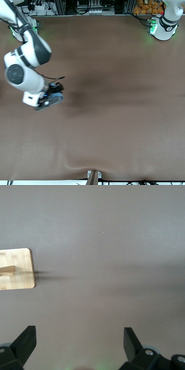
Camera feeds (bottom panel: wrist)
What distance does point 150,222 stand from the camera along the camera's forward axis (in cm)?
57.0

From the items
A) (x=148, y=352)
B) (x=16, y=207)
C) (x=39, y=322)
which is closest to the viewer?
(x=148, y=352)

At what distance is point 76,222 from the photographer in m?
0.566

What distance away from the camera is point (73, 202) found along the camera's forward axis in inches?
21.76

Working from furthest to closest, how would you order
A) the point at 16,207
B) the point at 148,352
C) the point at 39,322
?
1. the point at 39,322
2. the point at 16,207
3. the point at 148,352

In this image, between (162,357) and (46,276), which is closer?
(162,357)

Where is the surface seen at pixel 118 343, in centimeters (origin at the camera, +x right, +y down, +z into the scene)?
(11.7, 29.6, 66.1)

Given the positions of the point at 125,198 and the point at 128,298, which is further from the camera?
the point at 128,298

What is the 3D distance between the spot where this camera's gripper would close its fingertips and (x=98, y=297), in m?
0.459

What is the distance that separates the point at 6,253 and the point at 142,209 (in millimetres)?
548

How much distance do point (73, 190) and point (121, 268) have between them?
1.120 ft

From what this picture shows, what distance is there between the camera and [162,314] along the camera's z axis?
63.9cm

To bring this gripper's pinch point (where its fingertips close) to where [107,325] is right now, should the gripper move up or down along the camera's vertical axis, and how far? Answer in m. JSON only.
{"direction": "down", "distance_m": 0.146}

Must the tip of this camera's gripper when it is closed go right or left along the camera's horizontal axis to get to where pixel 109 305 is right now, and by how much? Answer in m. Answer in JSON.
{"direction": "right", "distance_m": 0.084}

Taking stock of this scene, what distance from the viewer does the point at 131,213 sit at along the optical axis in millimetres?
563

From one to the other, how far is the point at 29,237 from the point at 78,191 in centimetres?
25.1

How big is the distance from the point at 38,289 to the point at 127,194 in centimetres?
50.2

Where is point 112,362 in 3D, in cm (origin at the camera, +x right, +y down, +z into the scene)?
(9.1, 39.0, 67.8)

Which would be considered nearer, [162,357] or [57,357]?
[162,357]

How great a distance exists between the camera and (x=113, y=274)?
0.604m

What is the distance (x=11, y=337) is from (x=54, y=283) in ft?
1.056

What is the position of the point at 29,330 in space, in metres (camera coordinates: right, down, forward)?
(-0.059, 0.050, 0.137)

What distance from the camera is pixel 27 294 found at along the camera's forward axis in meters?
0.614

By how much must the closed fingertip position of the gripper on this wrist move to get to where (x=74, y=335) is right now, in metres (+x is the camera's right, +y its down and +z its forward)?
(-0.065, 0.193, 0.488)

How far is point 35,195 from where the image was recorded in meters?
0.546

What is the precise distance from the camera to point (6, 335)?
0.647m

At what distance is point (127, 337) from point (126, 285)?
0.491 metres
